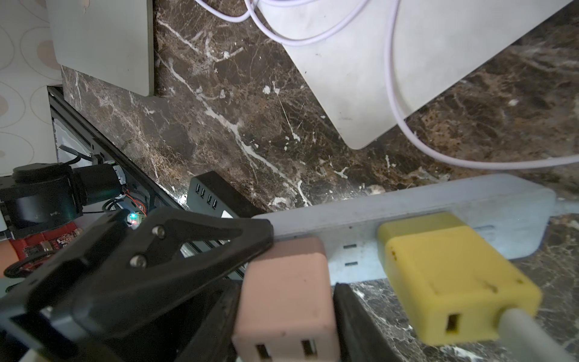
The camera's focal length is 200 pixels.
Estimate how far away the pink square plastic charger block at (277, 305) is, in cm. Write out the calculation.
Actual size ≈ 3.5 cm
Edge pixels: (238, 311), (331, 298)
Size in the image = √((331 - 238)² + (311 - 298)²) = 94 px
Distance = focal length × actual size / size in the image = 200 × 3.5 / 94 = 7.4 cm
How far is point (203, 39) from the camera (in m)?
0.238
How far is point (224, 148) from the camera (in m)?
0.261
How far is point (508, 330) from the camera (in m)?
0.066
